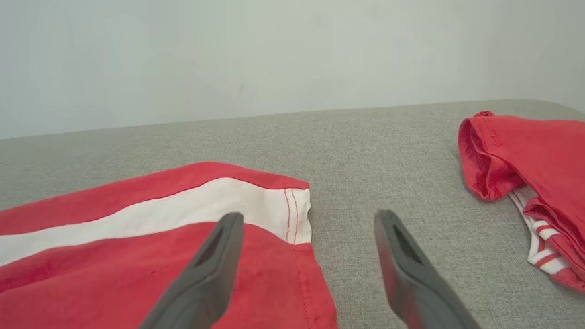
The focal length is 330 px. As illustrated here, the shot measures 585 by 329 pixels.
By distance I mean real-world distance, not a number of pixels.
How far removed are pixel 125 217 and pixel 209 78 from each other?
0.467 metres

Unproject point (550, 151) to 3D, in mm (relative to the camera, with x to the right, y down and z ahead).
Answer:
(196, -11, 237)

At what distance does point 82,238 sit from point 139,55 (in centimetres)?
50.5

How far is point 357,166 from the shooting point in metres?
0.301

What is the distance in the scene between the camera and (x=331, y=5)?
1.876 feet

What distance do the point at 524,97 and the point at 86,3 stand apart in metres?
0.784

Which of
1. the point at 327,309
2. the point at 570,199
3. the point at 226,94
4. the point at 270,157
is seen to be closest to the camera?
the point at 327,309

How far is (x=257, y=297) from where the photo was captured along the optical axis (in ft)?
0.522

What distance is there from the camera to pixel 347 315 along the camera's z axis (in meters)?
0.174

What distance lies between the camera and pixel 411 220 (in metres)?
0.230

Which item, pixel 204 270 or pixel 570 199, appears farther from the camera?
pixel 570 199

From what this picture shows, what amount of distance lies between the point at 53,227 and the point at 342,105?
1.680 ft

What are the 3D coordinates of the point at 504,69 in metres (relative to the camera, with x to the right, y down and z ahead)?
(0.383, -0.172, 0.589)

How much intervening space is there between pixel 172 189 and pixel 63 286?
0.083 meters

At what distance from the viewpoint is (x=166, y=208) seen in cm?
21.3

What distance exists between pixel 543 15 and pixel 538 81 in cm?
11.2

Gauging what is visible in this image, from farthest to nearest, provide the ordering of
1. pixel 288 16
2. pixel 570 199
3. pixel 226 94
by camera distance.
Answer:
1. pixel 226 94
2. pixel 288 16
3. pixel 570 199

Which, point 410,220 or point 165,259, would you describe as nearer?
point 165,259

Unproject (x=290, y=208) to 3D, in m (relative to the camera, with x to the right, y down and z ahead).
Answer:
(-0.001, 0.030, 0.222)

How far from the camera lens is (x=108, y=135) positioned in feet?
1.450

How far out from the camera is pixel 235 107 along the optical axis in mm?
655

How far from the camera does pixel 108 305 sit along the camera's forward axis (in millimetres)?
156

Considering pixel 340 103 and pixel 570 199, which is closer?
pixel 570 199
